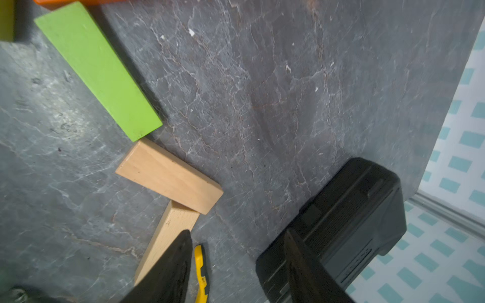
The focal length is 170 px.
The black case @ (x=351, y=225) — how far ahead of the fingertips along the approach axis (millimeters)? 93 mm
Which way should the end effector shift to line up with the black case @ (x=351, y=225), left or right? right
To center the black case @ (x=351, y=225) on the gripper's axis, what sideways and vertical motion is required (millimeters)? right 146 mm, down 96 mm
